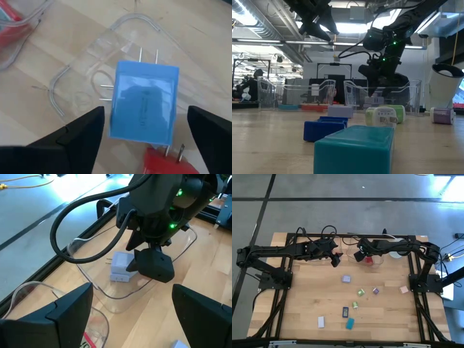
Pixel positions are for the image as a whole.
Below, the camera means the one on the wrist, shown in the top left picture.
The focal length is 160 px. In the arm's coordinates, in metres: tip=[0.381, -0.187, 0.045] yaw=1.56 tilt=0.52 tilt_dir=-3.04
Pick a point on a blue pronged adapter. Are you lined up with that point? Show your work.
Blue pronged adapter: pixel (144, 107)
Going straight down, the gripper lands at: (148, 112)
Gap right in the image ≈ -0.002 m
Gap up in the image ≈ 0.003 m
Image right, in the arm's axes = (cos(yaw), sin(yaw)) = (cos(1.56), sin(1.56)) = (0.011, 1.000)
Image up, in the arm's axes = (-sin(yaw), cos(yaw)) = (-1.000, 0.011)
Move = gap right * image right + gap up * image up = -0.002 * (0.011, 1.000) + 0.003 * (-1.000, 0.011) = (-0.003, -0.002) m
Target = tip + move = (0.381, -0.187) + (-0.003, -0.002) = (0.378, -0.189) m
Distance to move = sqrt((-0.003)^2 + (-0.002)^2) = 0.004 m
Lined up (within 0.02 m)? 0.004 < 0.02, so yes
